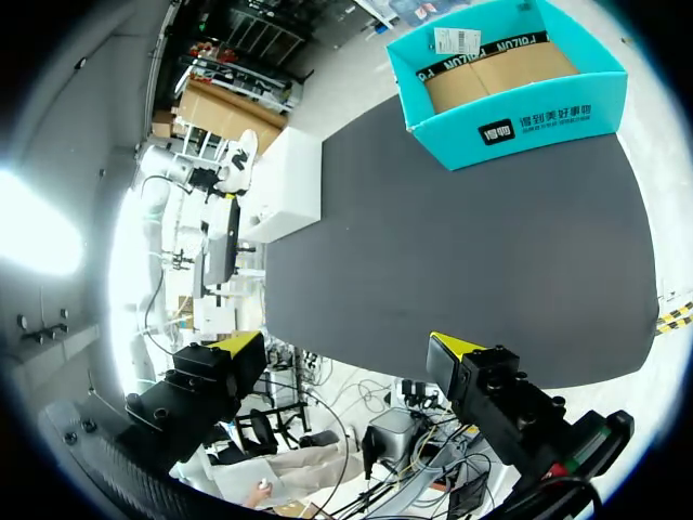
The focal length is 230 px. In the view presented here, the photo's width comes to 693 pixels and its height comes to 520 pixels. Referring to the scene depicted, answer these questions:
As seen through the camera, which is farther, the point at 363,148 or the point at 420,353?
the point at 363,148

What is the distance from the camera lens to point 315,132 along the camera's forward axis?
236.3cm

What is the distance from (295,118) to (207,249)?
2185mm

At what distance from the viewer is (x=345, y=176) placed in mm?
626

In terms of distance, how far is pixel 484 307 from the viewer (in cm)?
33.1

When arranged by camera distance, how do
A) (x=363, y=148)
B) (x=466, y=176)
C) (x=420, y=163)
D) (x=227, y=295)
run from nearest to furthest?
(x=466, y=176) → (x=420, y=163) → (x=363, y=148) → (x=227, y=295)

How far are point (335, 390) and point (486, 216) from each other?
175.9 centimetres

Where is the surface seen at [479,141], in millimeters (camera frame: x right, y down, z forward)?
(210, -183, 291)

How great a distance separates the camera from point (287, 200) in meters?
0.61

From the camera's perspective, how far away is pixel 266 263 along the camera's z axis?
0.94 meters

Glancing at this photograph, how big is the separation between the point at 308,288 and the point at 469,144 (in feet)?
1.91

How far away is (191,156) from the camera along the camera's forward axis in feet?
12.91

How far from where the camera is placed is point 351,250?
57.7 cm

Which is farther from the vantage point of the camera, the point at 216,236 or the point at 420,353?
the point at 216,236

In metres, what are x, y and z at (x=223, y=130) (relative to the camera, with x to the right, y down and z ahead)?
(-1.994, -1.999, 2.879)

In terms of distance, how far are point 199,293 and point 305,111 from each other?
9.285 ft

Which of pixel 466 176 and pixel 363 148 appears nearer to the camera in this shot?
pixel 466 176

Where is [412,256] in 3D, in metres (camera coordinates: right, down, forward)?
(0.128, 0.001, 0.450)

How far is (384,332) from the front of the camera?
0.47m

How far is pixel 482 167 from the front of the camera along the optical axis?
1.148 feet

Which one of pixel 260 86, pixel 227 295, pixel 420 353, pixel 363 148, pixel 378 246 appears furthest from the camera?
pixel 227 295

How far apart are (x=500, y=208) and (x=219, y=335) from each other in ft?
15.04

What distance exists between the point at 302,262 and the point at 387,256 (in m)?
0.34
